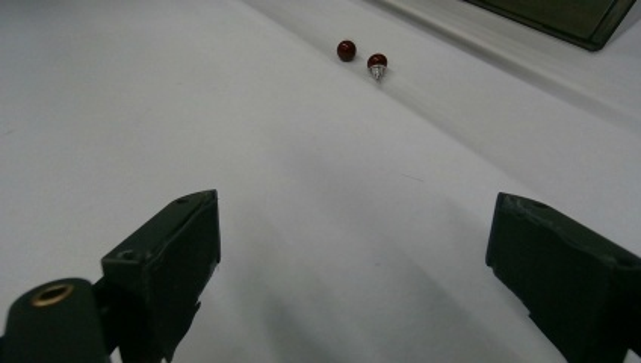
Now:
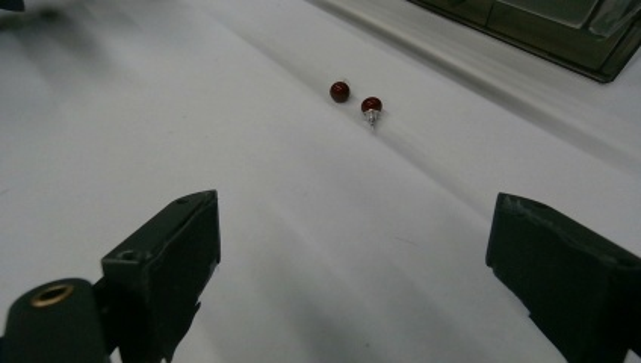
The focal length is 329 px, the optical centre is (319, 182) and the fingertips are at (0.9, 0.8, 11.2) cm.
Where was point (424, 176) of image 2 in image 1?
[428, 125]
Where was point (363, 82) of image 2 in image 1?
[368, 43]
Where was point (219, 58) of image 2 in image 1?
[226, 21]
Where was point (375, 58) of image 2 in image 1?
[379, 24]
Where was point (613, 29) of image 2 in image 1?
[600, 3]
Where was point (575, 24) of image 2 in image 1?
out of view
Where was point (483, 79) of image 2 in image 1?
[481, 45]
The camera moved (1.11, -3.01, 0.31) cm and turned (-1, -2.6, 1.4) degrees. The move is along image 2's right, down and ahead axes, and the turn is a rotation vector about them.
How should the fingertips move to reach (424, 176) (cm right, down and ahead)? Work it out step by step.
Match in image 1: (428, 125)
Lens distortion: small
Without the rotation = (428, 125) rotated by (1, 2.6, -1.4) degrees = (444, 115)
Disparity in y = 115 − 176 = -61 px
Pixels from centre = 115 − 182 = -67 px
Depth = (focal length × move down − pixels from centre × move ahead) ÷ disparity = (329 × (-3.01) − (-67) × 0.31) ÷ (-61) = (-990.29 − (-20.77)) ÷ (-61) = -969.52 ÷ (-61) = 15.9 cm
Right of the camera = (x − centre x) × depth ÷ focal length = (424 − 319) × 15.9 ÷ 329 = 5.1 cm
Down from the camera = (y − centre y) × depth ÷ focal length = (176 − 182) × 15.9 ÷ 329 = -0.3 cm
Offset = (right, down, depth) − fingertips = (5.1, -0.3, 15.9) − (0.9, 0.8, 11.2) = (4.2, -1.1, 4.7) cm
Between the fingers? no
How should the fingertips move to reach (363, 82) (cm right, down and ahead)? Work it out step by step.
Match in image 1: (368, 43)
Lens distortion: small
Without the rotation = (368, 43) rotated by (1, 2.6, -1.4) degrees = (380, 34)
Disparity in y = 34 − 82 = -48 px
Pixels from centre = 34 − 182 = -148 px
Depth = (focal length × move down − pixels from centre × move ahead) ÷ disparity = (329 × (-3.01) − (-148) × 0.31) ÷ (-48) = (-990.29 − (-45.88)) ÷ (-48) = -944.41 ÷ (-48) = 19.7 cm
Right of the camera = (x − centre x) × depth ÷ focal length = (363 − 319) × 19.7 ÷ 329 = 2.6 cm
Down from the camera = (y − centre y) × depth ÷ focal length = (82 − 182) × 19.7 ÷ 329 = -6.0 cm
Offset = (right, down, depth) − fingertips = (2.6, -6.0, 19.7) − (0.9, 0.8, 11.2) = (1.7, -6.8, 8.5) cm
Between the fingers? no
